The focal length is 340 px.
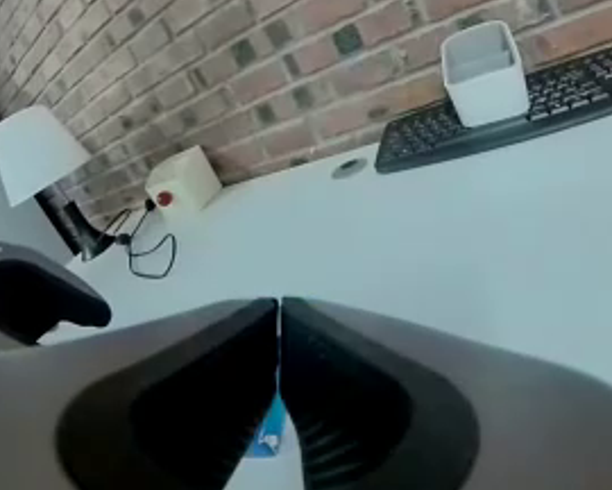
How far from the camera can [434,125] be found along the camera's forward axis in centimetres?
43.6

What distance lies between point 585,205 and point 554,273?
75 millimetres

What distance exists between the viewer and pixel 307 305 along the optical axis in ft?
0.380

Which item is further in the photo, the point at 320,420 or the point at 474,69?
the point at 474,69

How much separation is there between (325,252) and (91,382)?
1.062ft

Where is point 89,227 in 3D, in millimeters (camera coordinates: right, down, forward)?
(-507, -15, 740)

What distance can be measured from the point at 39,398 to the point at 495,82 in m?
0.434

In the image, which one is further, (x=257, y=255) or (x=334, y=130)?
(x=334, y=130)

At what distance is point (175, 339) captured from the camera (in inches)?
3.41

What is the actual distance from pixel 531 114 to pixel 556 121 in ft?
0.104

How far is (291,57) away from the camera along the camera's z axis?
500 millimetres

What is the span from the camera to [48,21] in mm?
589

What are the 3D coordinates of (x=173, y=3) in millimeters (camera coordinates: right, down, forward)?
(-243, -422, 486)

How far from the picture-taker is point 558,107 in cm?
32.1

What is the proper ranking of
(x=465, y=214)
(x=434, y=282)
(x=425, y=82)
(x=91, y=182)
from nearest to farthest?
(x=434, y=282) → (x=465, y=214) → (x=425, y=82) → (x=91, y=182)

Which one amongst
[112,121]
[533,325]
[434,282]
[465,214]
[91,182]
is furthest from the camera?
[91,182]

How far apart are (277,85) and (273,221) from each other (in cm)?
24.3

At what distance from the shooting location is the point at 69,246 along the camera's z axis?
115.2 centimetres

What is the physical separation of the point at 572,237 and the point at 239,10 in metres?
0.547

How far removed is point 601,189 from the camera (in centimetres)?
24.0

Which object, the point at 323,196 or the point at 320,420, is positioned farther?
the point at 323,196

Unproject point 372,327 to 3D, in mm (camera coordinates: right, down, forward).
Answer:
(18, 23, 96)

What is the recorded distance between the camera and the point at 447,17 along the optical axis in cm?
39.0
